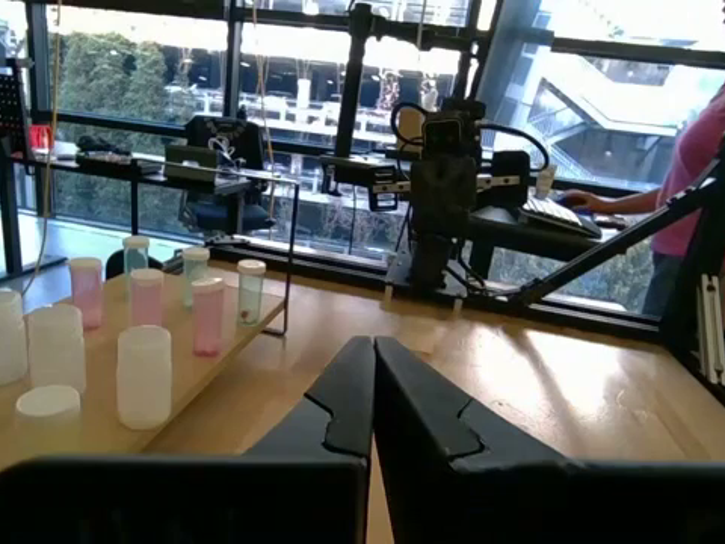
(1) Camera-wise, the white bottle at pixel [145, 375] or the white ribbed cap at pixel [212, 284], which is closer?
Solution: white bottle
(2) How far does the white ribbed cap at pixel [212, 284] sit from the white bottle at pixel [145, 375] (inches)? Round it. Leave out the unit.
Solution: 4
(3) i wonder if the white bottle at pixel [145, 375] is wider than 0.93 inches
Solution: Yes
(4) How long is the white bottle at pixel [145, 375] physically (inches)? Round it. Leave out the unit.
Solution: 3
